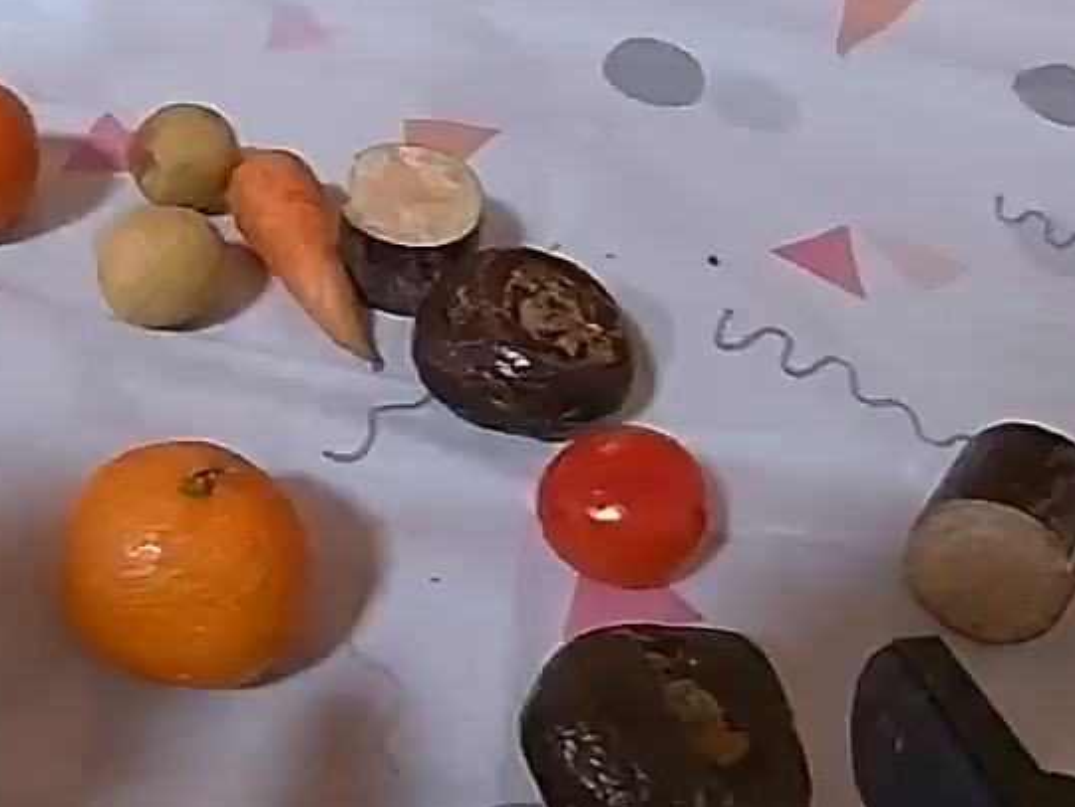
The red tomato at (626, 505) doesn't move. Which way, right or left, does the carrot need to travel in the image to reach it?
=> right
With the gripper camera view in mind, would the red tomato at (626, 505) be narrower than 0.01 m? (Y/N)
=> N
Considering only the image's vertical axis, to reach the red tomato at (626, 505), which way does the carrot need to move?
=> down
